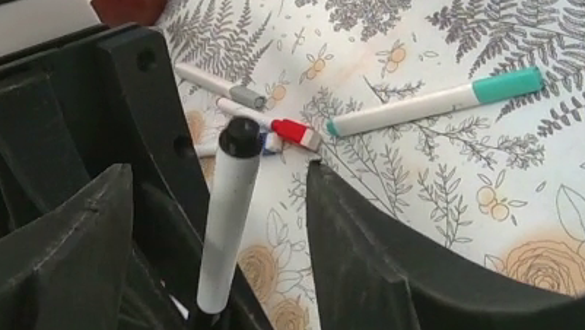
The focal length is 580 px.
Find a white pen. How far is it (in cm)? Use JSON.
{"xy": [489, 89], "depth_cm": 28.7}
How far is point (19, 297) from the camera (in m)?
0.07
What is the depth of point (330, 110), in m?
0.37
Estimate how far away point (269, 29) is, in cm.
44.9
